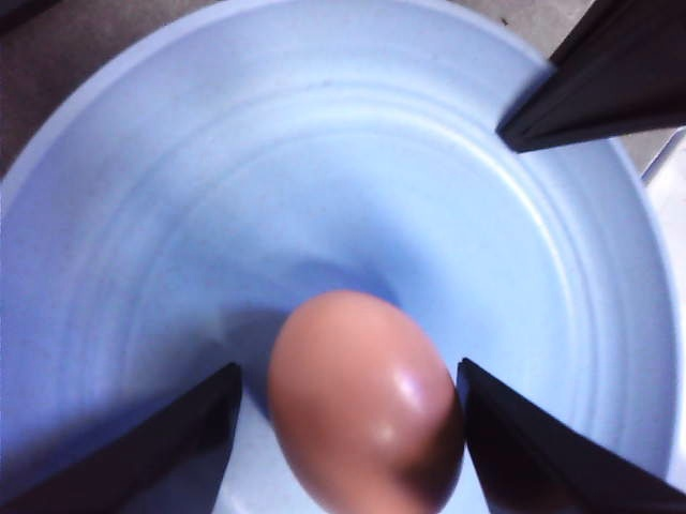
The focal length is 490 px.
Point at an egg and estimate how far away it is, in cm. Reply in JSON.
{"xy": [366, 404], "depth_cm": 10.1}
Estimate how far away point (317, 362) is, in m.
0.108
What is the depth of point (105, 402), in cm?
12.0
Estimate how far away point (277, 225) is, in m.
0.146
